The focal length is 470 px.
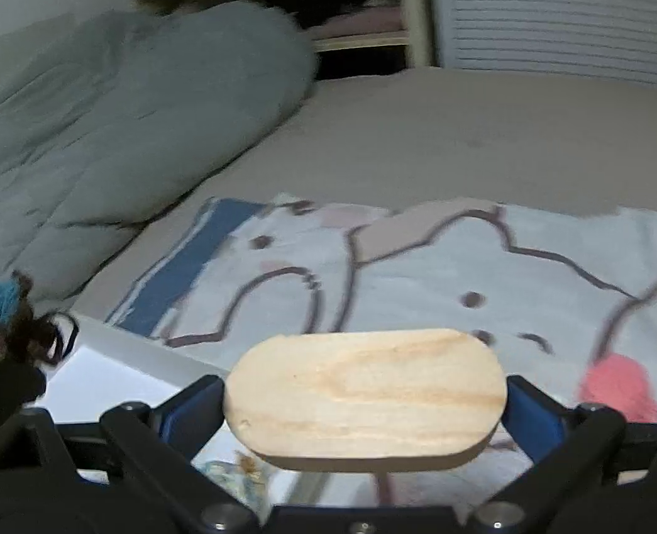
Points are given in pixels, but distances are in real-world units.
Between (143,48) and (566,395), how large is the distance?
3.383 ft

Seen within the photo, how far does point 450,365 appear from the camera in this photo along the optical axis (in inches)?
4.72

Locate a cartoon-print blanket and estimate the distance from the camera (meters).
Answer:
(545, 282), 0.396 meters

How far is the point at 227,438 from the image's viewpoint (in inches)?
13.20

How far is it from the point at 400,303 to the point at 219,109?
564mm

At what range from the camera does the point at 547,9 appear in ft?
2.70

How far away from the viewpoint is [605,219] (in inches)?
17.04

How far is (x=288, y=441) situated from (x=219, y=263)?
412mm

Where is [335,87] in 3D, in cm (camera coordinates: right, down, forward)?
(1.1, -41.2, 102.2)

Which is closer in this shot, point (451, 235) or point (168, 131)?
point (451, 235)

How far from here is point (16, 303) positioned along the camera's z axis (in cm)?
18.0

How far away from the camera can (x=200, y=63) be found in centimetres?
86.8

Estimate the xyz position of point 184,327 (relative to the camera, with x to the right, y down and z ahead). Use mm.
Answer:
(-141, 58, 440)

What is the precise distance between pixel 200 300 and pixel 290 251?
11.5 centimetres

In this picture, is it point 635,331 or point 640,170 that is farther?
point 640,170

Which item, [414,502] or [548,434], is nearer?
[548,434]

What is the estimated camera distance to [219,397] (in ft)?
0.40

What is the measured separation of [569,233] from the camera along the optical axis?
1.453ft
